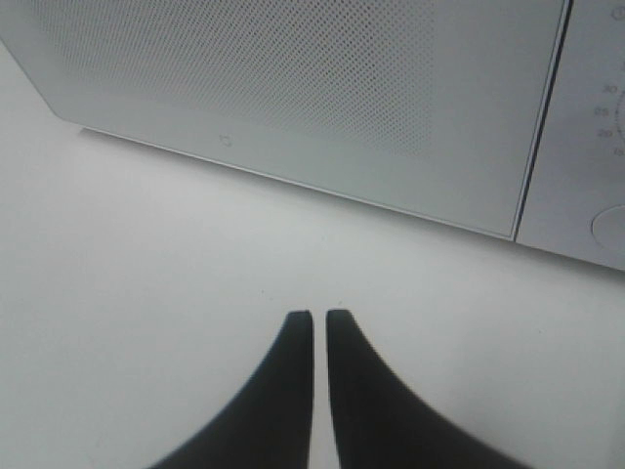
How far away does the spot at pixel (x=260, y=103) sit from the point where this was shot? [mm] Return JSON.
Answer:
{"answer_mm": 252}
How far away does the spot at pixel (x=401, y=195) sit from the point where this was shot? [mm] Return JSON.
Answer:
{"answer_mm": 255}
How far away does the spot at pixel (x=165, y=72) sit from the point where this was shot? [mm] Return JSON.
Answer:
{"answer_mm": 270}
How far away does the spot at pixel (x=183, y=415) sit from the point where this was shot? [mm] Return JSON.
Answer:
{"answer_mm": 235}
